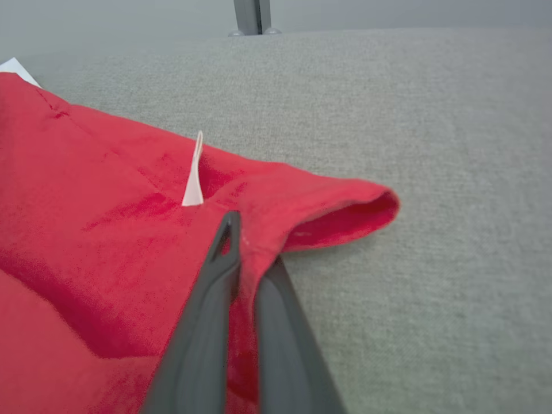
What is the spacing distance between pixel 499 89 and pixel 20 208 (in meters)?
0.282

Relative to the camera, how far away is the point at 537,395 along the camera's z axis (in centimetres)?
9.4

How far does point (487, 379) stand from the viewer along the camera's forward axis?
9.7 cm

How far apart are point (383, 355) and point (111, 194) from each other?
0.453 ft

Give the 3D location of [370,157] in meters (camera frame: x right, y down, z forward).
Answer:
(0.048, -0.026, 0.150)

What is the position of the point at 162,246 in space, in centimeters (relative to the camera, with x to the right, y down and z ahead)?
(-5.0, 1.7, 12.0)

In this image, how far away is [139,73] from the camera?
223mm

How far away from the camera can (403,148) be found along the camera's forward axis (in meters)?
0.153

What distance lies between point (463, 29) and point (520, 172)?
17.6 centimetres

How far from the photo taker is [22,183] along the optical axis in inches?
5.42

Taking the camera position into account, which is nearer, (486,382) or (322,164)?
(486,382)

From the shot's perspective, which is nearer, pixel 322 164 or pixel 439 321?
pixel 439 321

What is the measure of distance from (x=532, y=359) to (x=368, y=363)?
0.055 metres

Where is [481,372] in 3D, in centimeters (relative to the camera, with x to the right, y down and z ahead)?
(6.8, 5.5, 9.7)

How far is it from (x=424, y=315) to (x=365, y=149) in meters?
0.084

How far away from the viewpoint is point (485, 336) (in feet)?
0.339

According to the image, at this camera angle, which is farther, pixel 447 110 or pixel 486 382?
pixel 447 110

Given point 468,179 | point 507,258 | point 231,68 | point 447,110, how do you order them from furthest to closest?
point 231,68
point 447,110
point 468,179
point 507,258

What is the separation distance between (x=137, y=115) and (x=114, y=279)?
0.396ft

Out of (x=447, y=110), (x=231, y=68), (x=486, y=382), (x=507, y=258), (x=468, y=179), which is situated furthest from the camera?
(x=231, y=68)

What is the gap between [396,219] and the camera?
12.9cm

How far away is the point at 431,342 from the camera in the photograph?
0.336ft

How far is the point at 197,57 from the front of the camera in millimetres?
232
